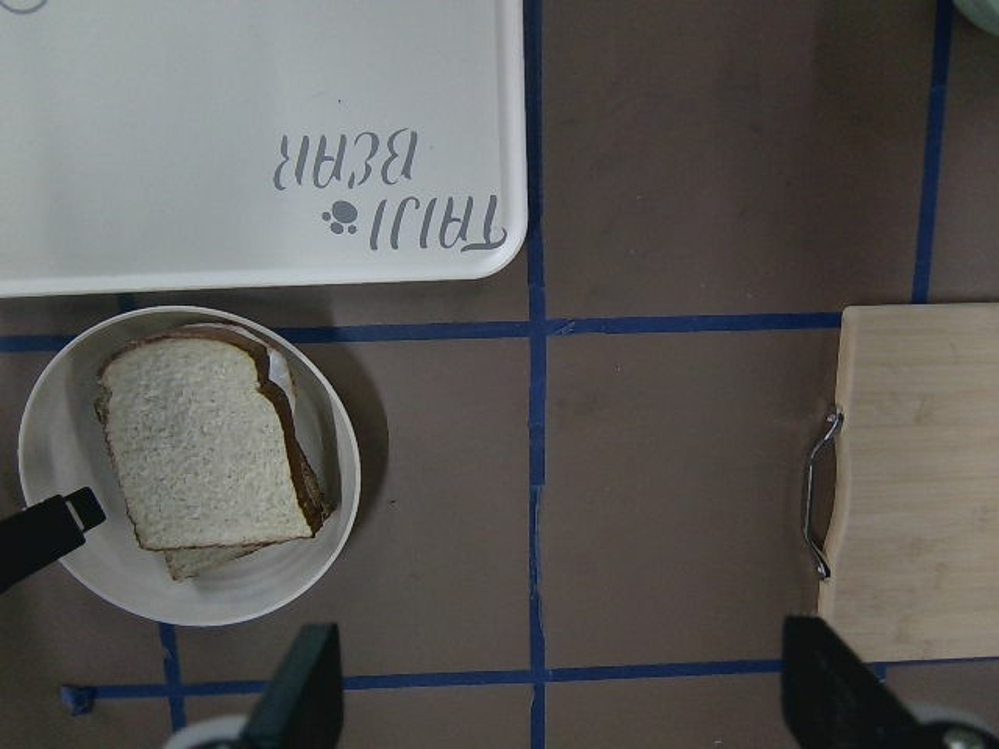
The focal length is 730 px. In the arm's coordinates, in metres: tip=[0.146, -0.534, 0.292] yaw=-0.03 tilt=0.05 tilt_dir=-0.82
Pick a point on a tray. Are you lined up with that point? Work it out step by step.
Tray: pixel (192, 144)
Spot straight below the gripper: (506, 398)
Offset right in the picture ≈ -0.177 m
Offset up in the picture ≈ 0.155 m
Picture right, in the arm's axes = (cos(yaw), sin(yaw)) = (cos(-0.03), sin(-0.03)) = (1.000, -0.030)
Picture up, in the arm's axes = (-sin(yaw), cos(yaw)) = (0.030, 1.000)
Move = offset right × picture right + offset up × picture up = -0.177 × (1.000, -0.030) + 0.155 × (0.030, 1.000) = (-0.172, 0.160) m
New position = tip + move = (0.146, -0.534) + (-0.172, 0.160) = (-0.026, -0.374) m
Length of the move = √((-0.172)² + 0.160²) = 0.235 m
Lined up (within 0.02 m)? 0.235 ≥ 0.02, so no
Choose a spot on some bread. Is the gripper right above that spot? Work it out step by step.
Bread: pixel (220, 484)
Spot straight below the gripper: (506, 398)
Offset right in the picture ≈ -0.172 m
Offset up in the picture ≈ -0.043 m
Picture right, in the arm's axes = (cos(yaw), sin(yaw)) = (cos(-0.03), sin(-0.03)) = (1.000, -0.030)
Picture up, in the arm's axes = (-sin(yaw), cos(yaw)) = (0.030, 1.000)
Move = offset right × picture right + offset up × picture up = -0.172 × (1.000, -0.030) + (-0.043) × (0.030, 1.000) = (-0.173, -0.038) m
New position = tip + move = (0.146, -0.534) + (-0.173, -0.038) = (-0.027, -0.572) m
Length of the move = √((-0.173)² + (-0.038)²) = 0.177 m
Lined up (within 0.02 m)? 0.177 ≥ 0.02, so no
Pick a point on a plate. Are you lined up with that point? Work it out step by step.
Plate: pixel (64, 459)
Spot straight below the gripper: (506, 398)
Offset right in the picture ≈ -0.272 m
Offset up in the picture ≈ -0.030 m
Picture right, in the arm's axes = (cos(yaw), sin(yaw)) = (cos(-0.03), sin(-0.03)) = (1.000, -0.030)
Picture up, in the arm's axes = (-sin(yaw), cos(yaw)) = (0.030, 1.000)
Move = offset right × picture right + offset up × picture up = -0.272 × (1.000, -0.030) + (-0.030) × (0.030, 1.000) = (-0.273, -0.022) m
New position = tip + move = (0.146, -0.534) + (-0.273, -0.022) = (-0.127, -0.556) m
Length of the move = √((-0.273)² + (-0.022)²) = 0.274 m
Lined up (within 0.02 m)? 0.274 ≥ 0.02, so no
